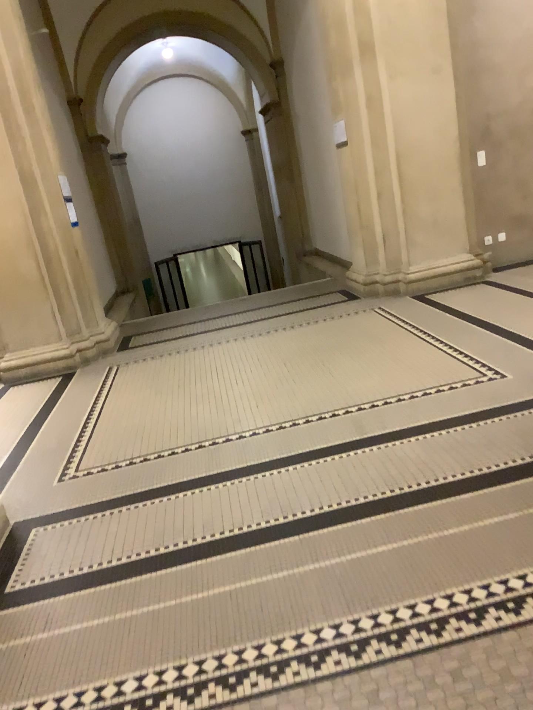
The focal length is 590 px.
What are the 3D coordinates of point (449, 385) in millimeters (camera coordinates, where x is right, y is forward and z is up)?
(1108, 3527, -230)

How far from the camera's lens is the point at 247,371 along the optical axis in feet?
14.9

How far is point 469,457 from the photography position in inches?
106

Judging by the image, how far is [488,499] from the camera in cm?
235

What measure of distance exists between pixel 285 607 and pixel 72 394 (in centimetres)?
336

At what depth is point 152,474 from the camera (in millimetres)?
3178

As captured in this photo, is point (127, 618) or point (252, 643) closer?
point (252, 643)

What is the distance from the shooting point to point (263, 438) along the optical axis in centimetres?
335

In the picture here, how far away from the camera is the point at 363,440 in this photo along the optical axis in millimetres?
3074

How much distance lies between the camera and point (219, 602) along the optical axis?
2.06 metres

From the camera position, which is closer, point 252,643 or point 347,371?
point 252,643

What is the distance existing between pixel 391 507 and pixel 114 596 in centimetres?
114

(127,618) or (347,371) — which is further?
(347,371)

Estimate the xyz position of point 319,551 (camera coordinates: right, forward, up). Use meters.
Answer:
(0.21, 2.24, -0.78)

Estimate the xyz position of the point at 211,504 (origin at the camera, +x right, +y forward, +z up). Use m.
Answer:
(-0.25, 2.74, -0.74)

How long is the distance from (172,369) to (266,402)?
139cm

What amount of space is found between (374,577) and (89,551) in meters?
1.26

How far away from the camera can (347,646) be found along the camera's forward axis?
69.7 inches

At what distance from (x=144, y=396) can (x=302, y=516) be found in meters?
2.24

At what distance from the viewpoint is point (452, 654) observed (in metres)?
1.67

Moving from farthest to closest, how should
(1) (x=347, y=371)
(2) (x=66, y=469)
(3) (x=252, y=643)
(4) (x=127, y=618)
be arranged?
(1) (x=347, y=371), (2) (x=66, y=469), (4) (x=127, y=618), (3) (x=252, y=643)

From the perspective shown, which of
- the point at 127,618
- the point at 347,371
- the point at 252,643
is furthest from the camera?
the point at 347,371

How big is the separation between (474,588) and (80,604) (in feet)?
4.64
